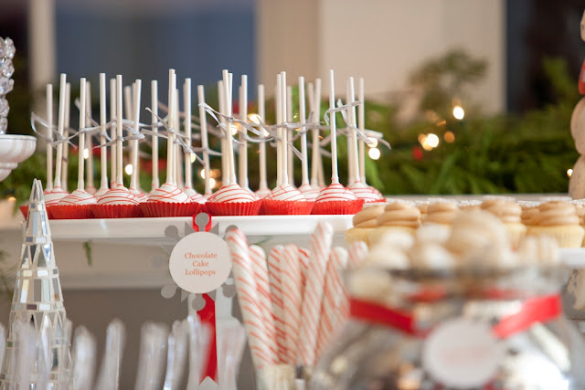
[request] Figure out the length of the red cupcake liner at (x=170, y=209).
[reply] Around 56 millimetres long.
[request] Would you mind estimating how wide the striped candy stick at (x=314, y=291) is?
[reply] It measures about 13 millimetres.
[request] Can you estimate how far the striped candy stick at (x=314, y=291) is from the red cupcake liner at (x=170, y=209)?
[reply] It's about 229 millimetres.
[request] How far is the red cupcake liner at (x=170, y=209) from where the picture was taken?
[reply] Looks like 996 millimetres.
